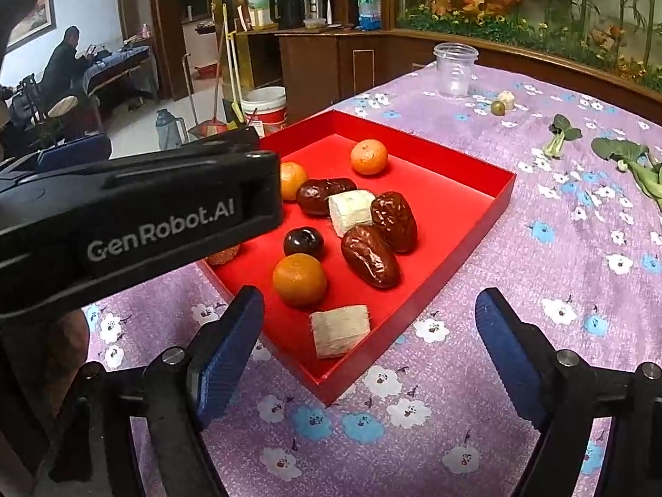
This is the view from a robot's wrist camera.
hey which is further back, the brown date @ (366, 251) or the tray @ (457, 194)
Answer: the tray
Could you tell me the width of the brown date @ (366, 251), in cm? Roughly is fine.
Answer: 3 cm
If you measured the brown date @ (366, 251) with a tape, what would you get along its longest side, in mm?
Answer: 48 mm
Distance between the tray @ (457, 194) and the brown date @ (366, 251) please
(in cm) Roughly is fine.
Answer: 13 cm
